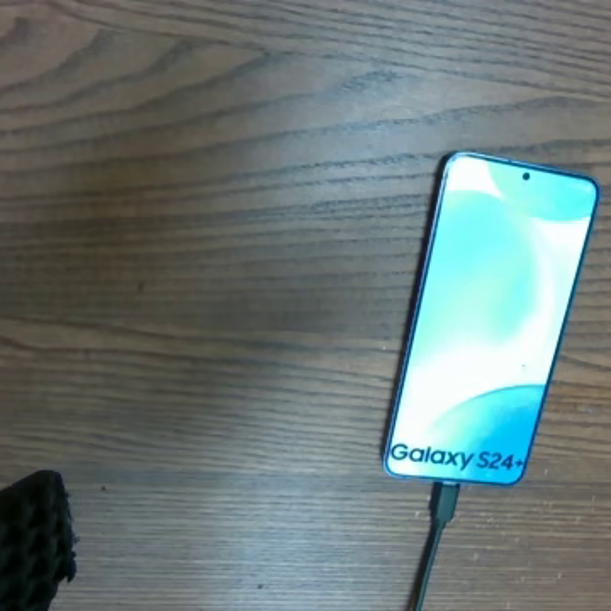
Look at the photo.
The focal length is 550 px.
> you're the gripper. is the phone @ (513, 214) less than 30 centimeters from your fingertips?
yes
